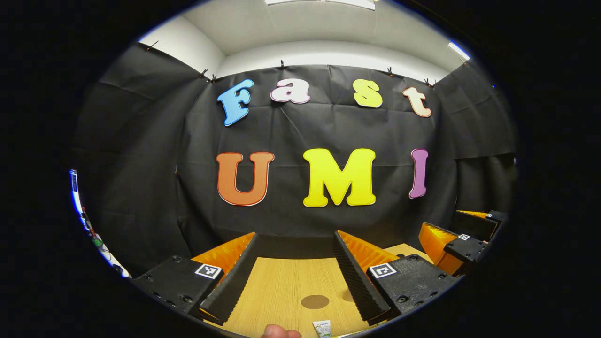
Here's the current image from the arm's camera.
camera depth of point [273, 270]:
47cm
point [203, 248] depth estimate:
53cm
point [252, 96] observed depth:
72cm
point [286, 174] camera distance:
66cm
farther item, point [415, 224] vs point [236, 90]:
point [236, 90]
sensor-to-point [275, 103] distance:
71cm
